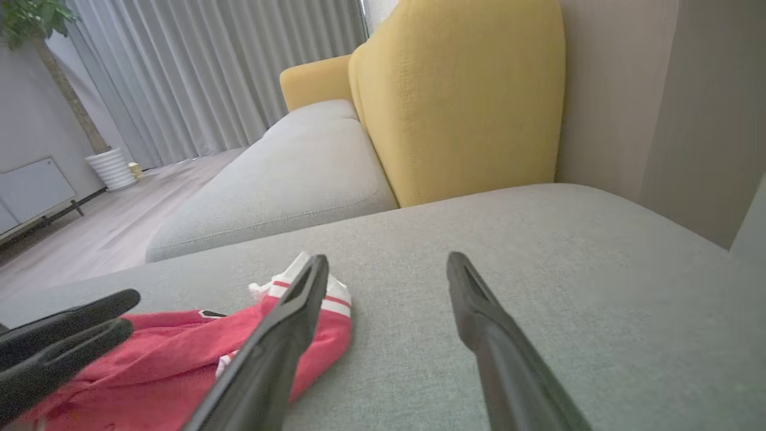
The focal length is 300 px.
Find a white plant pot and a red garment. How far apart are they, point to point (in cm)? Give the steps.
White plant pot: pixel (108, 162), depth ~ 274.9 cm
Red garment: pixel (139, 391), depth ~ 21.2 cm
Offset in the image plane ~ 262.0 cm
Depth offset = 274.9 - 21.2 = 253.7 cm
Total distance = sqrt(offset in the image plane**2 + depth offset**2) = sqrt(262.0**2 + 253.7**2) = 364.7 cm
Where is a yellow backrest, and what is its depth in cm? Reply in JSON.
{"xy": [456, 69], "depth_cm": 45.8}
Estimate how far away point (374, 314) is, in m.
0.258
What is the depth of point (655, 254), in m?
0.267
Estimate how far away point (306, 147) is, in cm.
95.9
